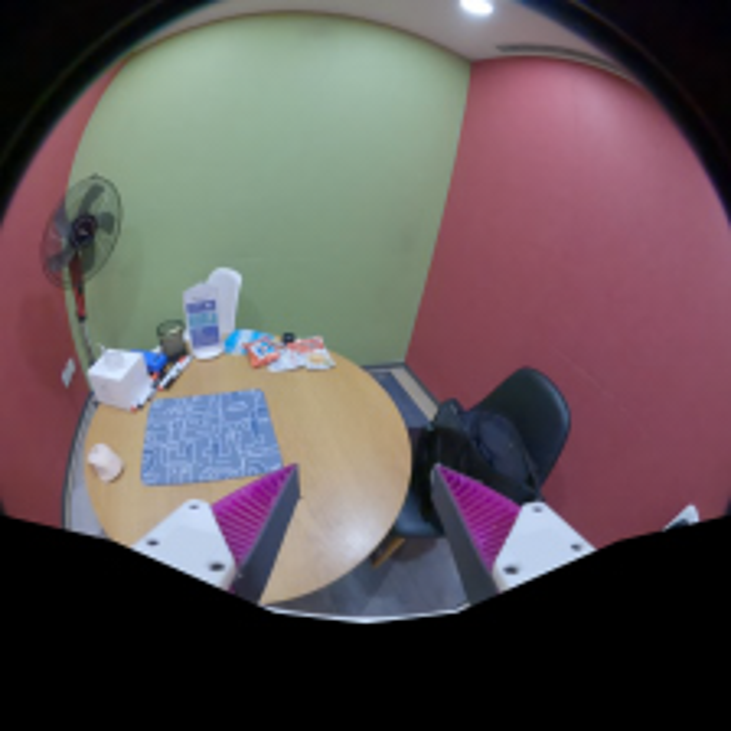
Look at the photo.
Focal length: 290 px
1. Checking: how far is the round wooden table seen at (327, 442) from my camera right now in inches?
23.0 inches.
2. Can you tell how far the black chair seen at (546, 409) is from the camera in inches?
31.0 inches.
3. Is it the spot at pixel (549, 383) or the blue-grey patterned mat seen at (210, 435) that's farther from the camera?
The spot at pixel (549, 383).
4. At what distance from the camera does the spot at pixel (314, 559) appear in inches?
14.3 inches.
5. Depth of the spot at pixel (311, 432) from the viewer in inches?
23.5 inches.
